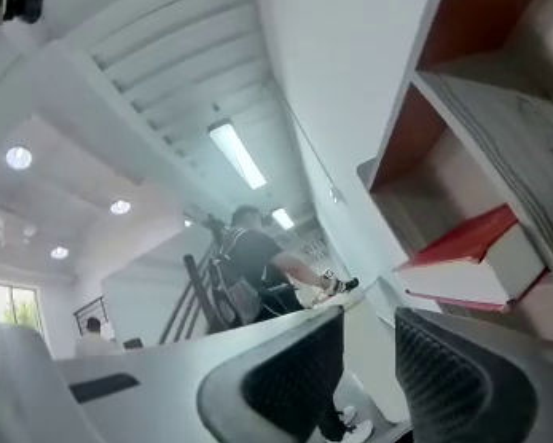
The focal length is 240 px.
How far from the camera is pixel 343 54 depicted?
55.9 cm

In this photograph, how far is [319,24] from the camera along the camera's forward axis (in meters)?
0.606

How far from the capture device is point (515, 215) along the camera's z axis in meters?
0.127

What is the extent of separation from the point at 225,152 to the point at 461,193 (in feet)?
6.936

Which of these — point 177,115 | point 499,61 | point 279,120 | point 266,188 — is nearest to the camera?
point 499,61

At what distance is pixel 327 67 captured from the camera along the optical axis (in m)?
0.710

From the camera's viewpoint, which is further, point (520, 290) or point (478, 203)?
point (478, 203)

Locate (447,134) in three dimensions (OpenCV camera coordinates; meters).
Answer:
(0.270, -0.143, 0.307)

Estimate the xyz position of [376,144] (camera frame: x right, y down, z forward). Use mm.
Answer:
(282, -227, 634)

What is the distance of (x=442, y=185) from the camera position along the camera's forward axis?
38.6 cm

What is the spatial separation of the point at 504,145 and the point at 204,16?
1.937m

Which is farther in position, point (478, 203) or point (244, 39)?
point (244, 39)

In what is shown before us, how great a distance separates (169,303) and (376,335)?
364.3cm

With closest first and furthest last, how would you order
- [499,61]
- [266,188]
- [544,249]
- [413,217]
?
[544,249] < [499,61] < [413,217] < [266,188]

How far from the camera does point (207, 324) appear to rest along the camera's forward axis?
14.495 feet

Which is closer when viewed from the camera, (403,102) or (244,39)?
(403,102)

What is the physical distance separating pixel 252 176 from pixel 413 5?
256.7 cm

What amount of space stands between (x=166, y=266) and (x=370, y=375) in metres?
3.937

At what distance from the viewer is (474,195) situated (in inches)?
12.06

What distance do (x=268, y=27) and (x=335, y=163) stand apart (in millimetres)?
1006

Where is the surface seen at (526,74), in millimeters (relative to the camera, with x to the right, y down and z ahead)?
(241, -153, 127)

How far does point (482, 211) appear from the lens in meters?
0.302

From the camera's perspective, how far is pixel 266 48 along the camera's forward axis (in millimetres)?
1693
